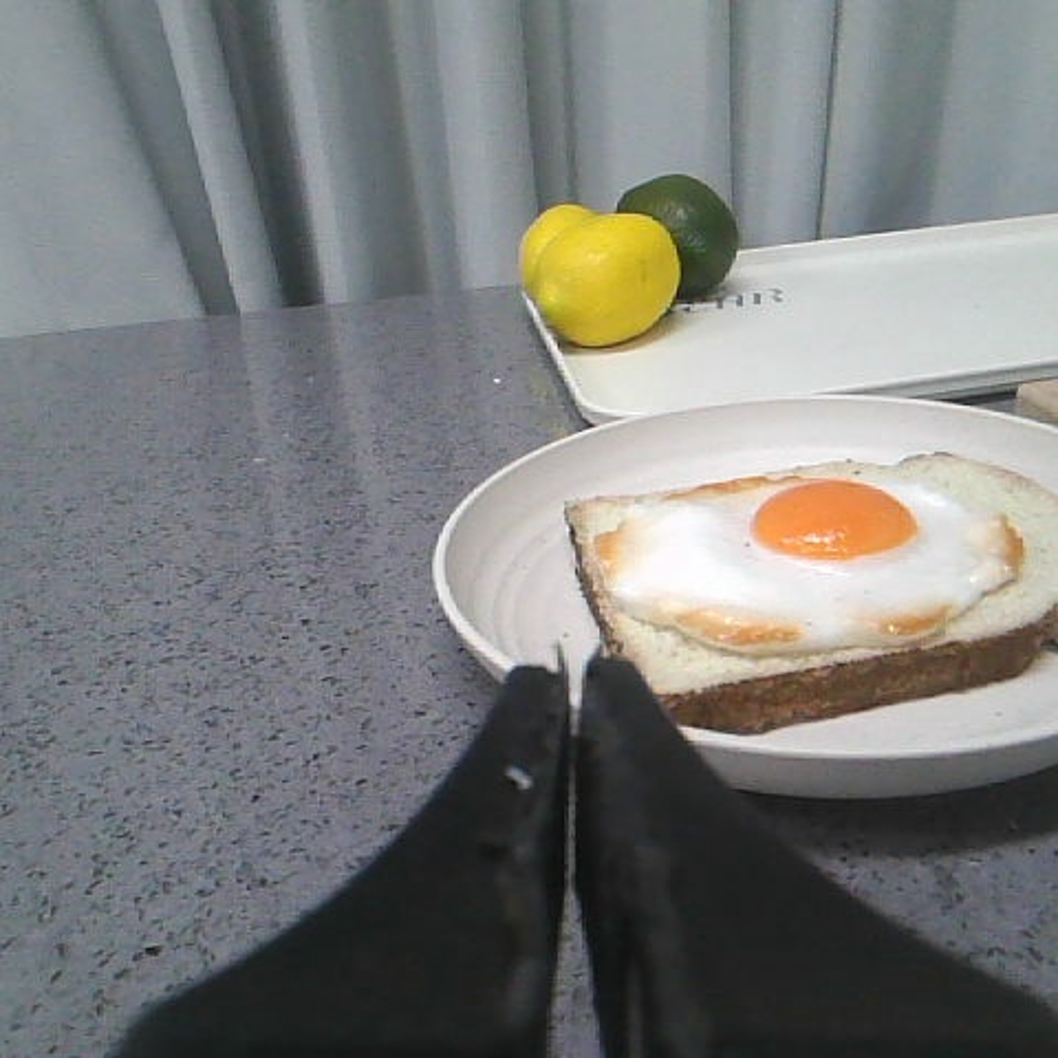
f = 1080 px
<question>Of the two, the fried egg and the round white plate, which is closest to the camera?</question>
<answer>The fried egg</answer>
<question>How wide does the hand have to open to take the lemon at pixel column 611, row 270?</question>
<answer>8 cm</answer>
<question>From where this photo was taken, how far away is the lemon at pixel column 611, row 270?</question>
<answer>52 cm</answer>
